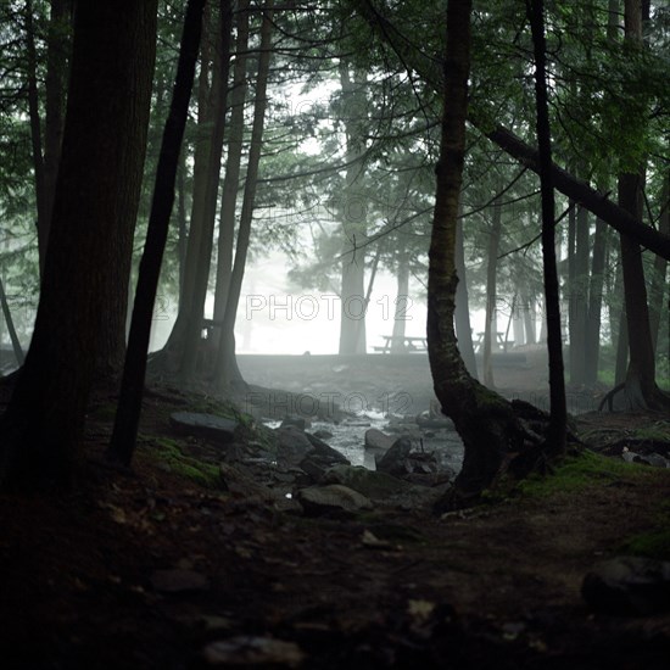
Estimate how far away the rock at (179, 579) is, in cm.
446.1
